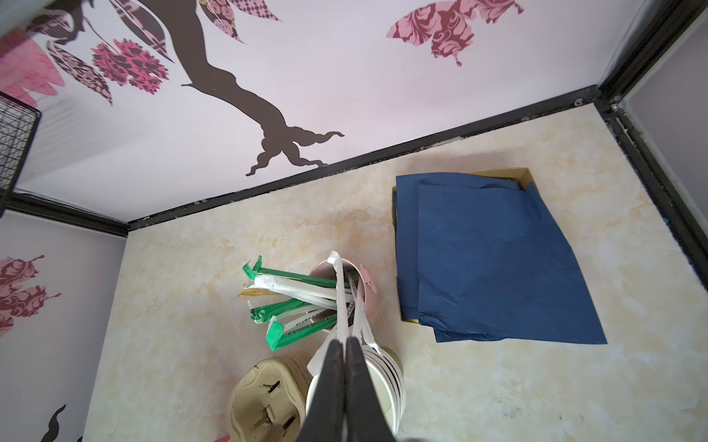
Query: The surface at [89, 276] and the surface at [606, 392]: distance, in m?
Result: Close to 1.057 m.
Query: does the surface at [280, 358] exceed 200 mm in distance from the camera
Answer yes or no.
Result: Yes.
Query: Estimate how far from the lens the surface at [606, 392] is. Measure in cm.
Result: Its depth is about 31.6 cm.
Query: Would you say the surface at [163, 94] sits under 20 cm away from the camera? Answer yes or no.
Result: No.
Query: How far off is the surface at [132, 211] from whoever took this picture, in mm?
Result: Estimated at 681 mm.
